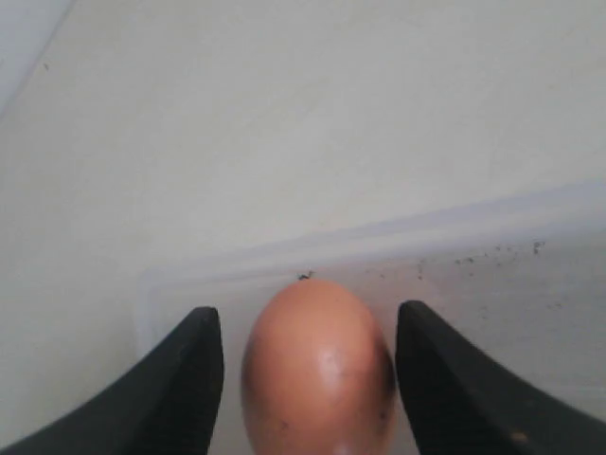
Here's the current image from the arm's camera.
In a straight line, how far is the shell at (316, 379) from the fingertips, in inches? 0.6
